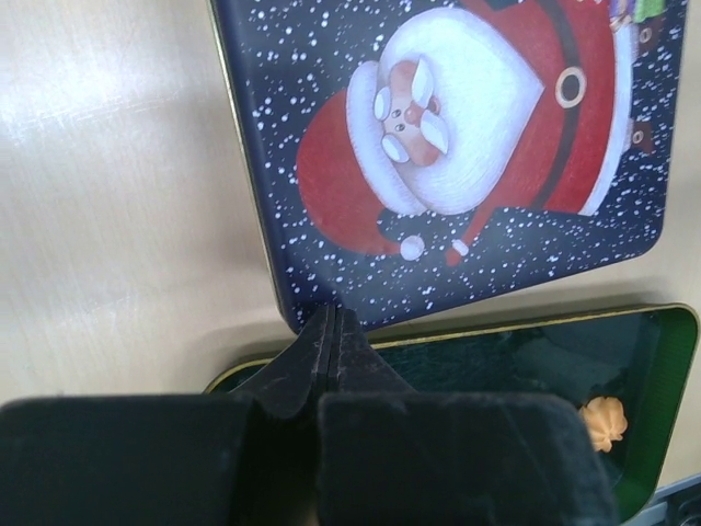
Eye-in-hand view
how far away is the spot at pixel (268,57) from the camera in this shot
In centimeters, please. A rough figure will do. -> 12 centimeters
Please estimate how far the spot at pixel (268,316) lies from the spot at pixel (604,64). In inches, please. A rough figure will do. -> 7 inches
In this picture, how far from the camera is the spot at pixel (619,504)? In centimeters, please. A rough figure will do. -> 33 centimeters
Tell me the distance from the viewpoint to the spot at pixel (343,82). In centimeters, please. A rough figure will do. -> 13 centimeters
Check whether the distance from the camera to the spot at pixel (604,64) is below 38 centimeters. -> Yes
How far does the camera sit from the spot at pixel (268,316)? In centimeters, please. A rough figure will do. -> 21 centimeters
